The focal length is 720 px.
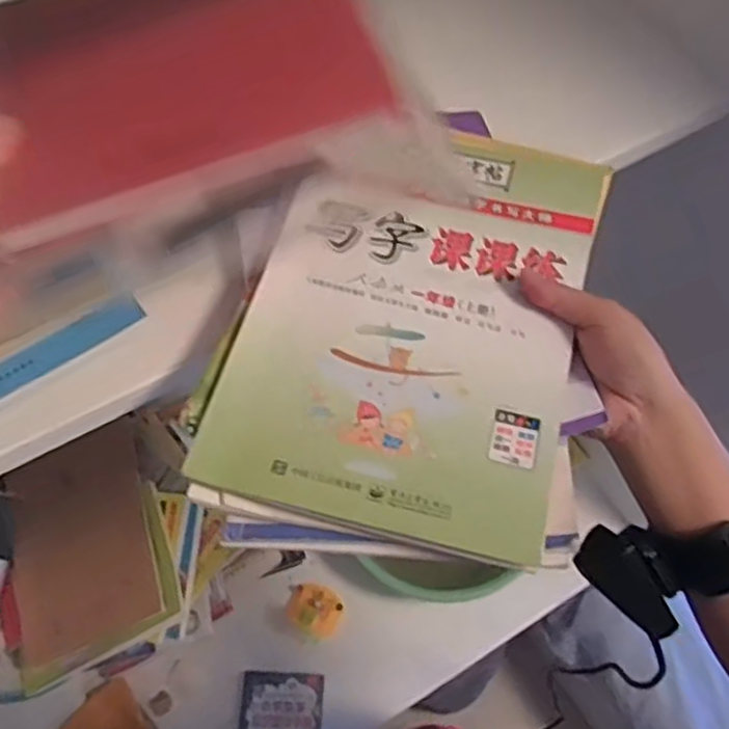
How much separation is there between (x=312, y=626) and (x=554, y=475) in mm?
643

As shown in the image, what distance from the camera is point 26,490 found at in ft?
2.996

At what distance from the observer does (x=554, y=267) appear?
0.434 metres

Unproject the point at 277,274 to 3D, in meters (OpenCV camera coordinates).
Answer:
(-0.051, -0.053, 0.420)

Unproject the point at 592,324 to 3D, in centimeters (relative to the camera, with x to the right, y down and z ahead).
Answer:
(12.6, -2.2, 39.7)

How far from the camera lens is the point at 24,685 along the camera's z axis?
0.829 meters

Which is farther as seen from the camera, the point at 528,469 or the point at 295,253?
the point at 295,253

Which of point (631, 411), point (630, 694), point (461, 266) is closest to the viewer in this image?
point (631, 411)

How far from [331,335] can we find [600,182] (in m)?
0.195

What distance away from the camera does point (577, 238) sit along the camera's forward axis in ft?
1.430

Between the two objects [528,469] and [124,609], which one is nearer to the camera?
[528,469]

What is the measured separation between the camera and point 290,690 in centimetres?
89.7

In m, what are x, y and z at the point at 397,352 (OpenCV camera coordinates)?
(0.019, -0.007, 0.406)

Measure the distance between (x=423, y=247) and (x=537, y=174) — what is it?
0.088 metres

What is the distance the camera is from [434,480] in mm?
364

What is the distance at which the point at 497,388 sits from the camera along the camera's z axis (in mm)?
395

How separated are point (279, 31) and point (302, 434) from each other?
24.8cm

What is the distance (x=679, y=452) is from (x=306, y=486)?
0.663 ft

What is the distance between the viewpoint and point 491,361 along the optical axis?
1.324 ft

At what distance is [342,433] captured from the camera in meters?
0.380

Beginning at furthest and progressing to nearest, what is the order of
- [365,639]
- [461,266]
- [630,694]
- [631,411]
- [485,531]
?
1. [630,694]
2. [365,639]
3. [461,266]
4. [631,411]
5. [485,531]

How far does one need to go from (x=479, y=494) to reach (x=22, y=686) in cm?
72.0
